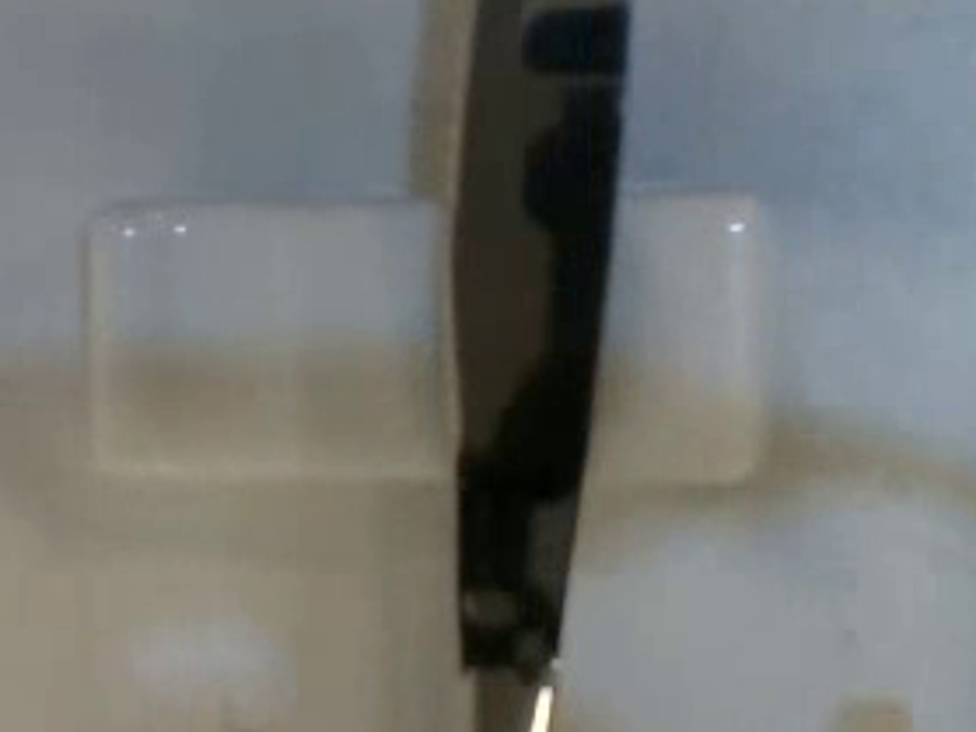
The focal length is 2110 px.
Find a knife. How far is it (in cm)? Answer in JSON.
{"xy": [540, 148], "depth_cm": 22.7}
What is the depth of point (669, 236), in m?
0.227
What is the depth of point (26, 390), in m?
0.260
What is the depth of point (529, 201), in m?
0.228
